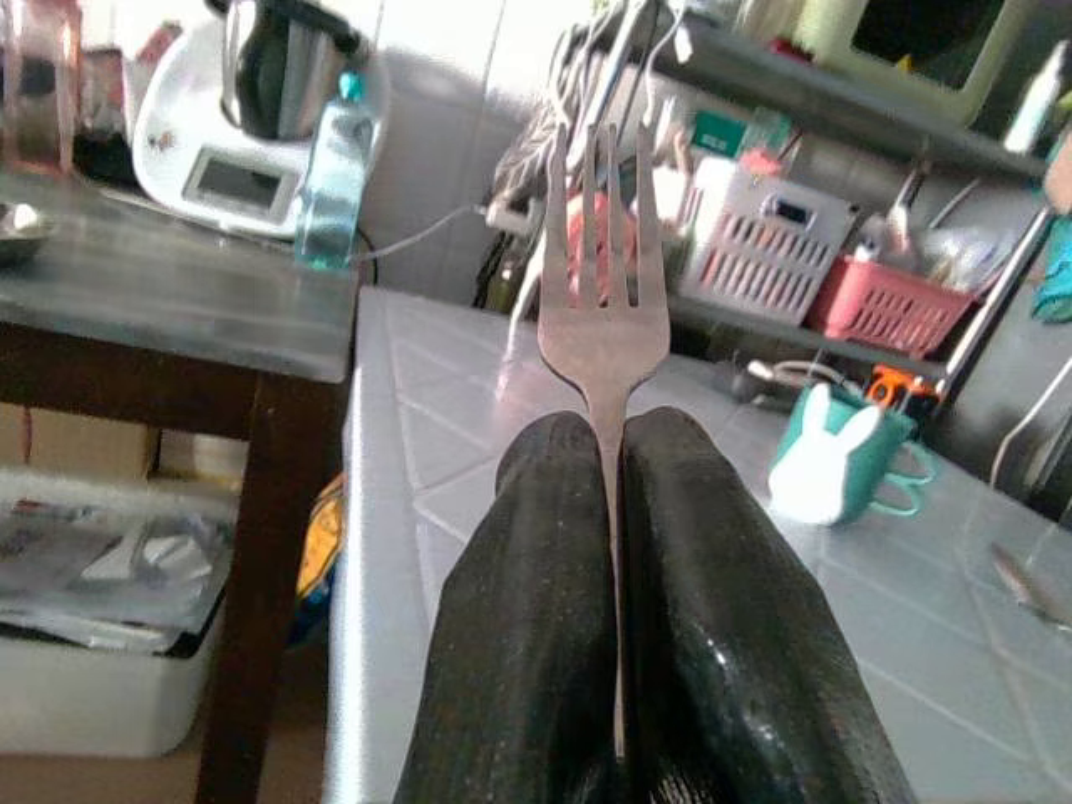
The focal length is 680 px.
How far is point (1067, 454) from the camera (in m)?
0.995
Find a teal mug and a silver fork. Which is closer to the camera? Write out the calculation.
Teal mug: at (840, 448), depth ≈ 49.5 cm
Silver fork: at (605, 350), depth ≈ 11.8 cm
Compare the depths: 11.8 < 49.5
Closer: silver fork
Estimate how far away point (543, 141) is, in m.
1.031
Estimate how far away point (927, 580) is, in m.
0.485
